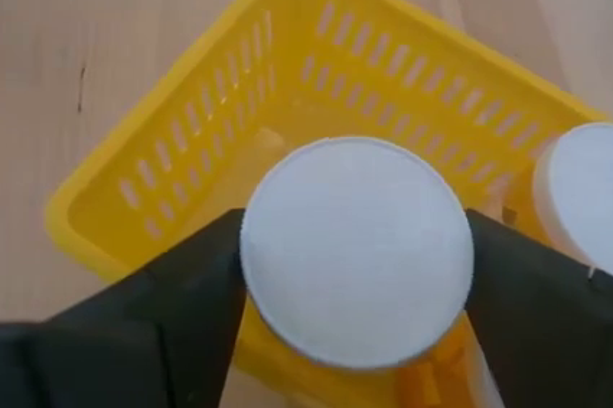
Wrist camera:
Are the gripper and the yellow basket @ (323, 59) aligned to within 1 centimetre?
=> No
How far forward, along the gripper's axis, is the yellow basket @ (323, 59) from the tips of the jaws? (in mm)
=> 75 millimetres
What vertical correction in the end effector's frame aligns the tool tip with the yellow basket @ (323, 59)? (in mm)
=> Up by 32 millimetres
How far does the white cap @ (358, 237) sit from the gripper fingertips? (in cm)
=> 2 centimetres
